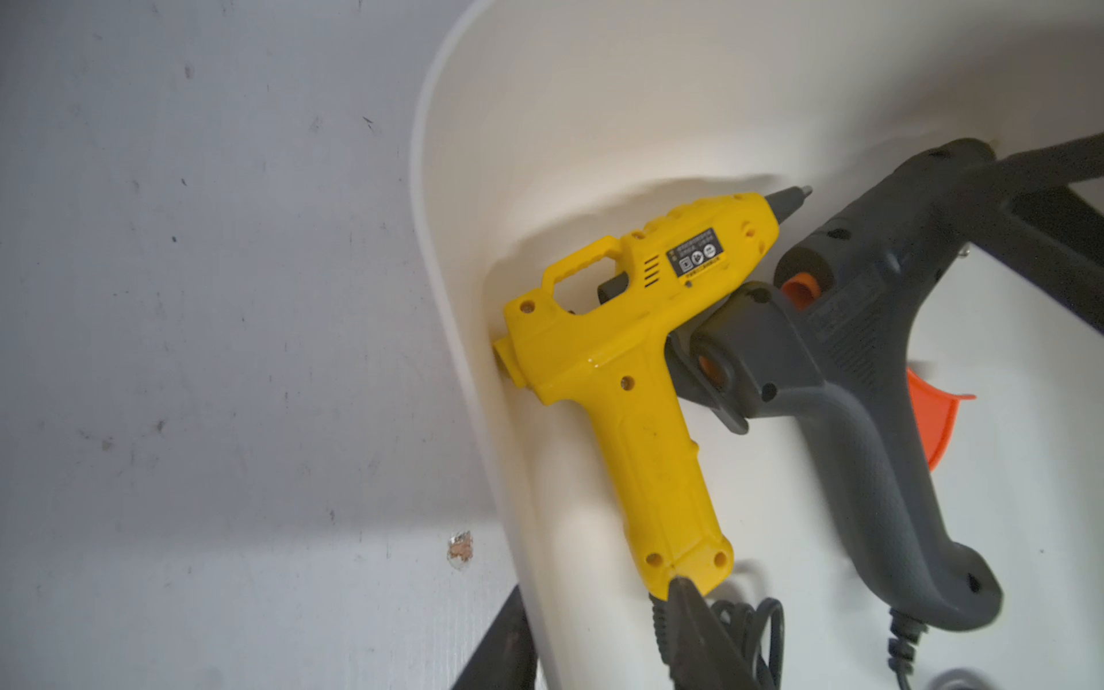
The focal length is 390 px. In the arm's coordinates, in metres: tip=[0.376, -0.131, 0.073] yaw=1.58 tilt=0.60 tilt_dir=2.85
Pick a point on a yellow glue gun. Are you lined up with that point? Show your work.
Yellow glue gun: at (588, 357)
Where the gripper would land if it went straight down: (537, 510)
Offset right in the image ≈ 0.012 m
Offset up in the image ≈ 0.052 m
Image right, in the arm's axes = (cos(yaw), sin(yaw)) = (cos(1.58), sin(1.58)) = (-0.009, 1.000)
Image up, in the arm's axes = (-sin(yaw), cos(yaw)) = (-1.000, -0.009)
Move = offset right * image right + offset up * image up = 0.012 * (-0.009, 1.000) + 0.052 * (-1.000, -0.009) = (-0.052, 0.012) m
Goal = tip + move = (0.376, -0.131) + (-0.052, 0.012) = (0.324, -0.119) m
Length of the move = sqrt((-0.052)^2 + 0.012^2) = 0.053 m
Lined up (within 0.02 m)? 0.053 >= 0.02, so no
